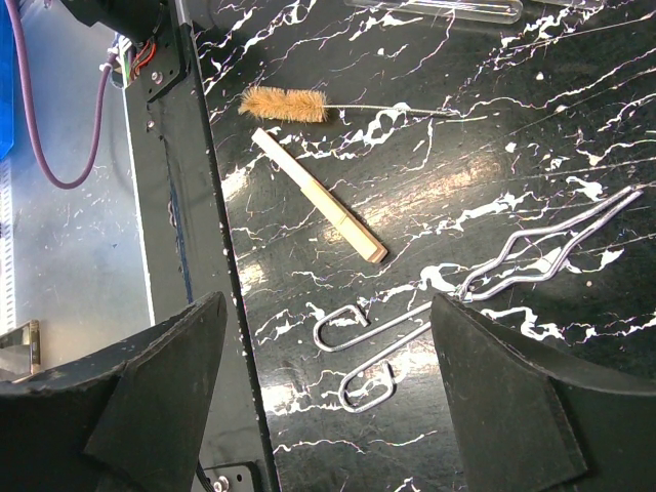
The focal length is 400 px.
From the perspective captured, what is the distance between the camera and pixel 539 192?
0.254 meters

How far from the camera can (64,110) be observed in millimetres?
609

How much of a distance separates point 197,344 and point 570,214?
9.05 inches

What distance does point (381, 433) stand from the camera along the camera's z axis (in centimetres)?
29.2

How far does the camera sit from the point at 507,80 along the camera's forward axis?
27.2cm

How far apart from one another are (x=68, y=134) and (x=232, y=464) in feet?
1.745

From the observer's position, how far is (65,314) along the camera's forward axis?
545 millimetres

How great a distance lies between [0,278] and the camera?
2.185ft

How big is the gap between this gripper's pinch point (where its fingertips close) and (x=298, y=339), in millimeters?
200

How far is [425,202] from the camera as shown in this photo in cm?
29.3

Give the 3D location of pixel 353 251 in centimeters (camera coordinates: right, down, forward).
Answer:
(1.7, 0.1, 32.1)

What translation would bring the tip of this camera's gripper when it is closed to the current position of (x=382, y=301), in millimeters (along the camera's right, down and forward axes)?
(40, 19, 153)

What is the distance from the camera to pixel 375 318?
0.304m

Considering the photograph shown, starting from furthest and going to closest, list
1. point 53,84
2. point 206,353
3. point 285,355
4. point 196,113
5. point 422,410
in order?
point 53,84 > point 196,113 > point 285,355 > point 422,410 > point 206,353

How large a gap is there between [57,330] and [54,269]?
8.9cm

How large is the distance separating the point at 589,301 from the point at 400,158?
160 millimetres

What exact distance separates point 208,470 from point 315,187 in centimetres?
27.4

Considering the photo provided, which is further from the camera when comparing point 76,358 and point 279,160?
point 76,358

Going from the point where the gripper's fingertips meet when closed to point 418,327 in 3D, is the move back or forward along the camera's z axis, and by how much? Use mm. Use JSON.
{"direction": "forward", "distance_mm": 135}

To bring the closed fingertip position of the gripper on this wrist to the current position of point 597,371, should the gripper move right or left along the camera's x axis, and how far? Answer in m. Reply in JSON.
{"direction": "right", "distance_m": 0.053}

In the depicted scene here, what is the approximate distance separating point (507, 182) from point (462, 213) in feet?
0.114

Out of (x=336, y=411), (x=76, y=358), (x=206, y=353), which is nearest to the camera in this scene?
(x=206, y=353)

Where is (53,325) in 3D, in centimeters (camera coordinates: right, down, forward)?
(-39.0, 10.5, 55.7)

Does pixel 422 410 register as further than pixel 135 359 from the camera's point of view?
Yes

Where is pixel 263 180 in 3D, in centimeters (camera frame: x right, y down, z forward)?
(-6.4, -6.5, 37.9)

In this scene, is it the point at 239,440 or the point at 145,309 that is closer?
the point at 239,440

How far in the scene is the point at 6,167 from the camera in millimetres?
698
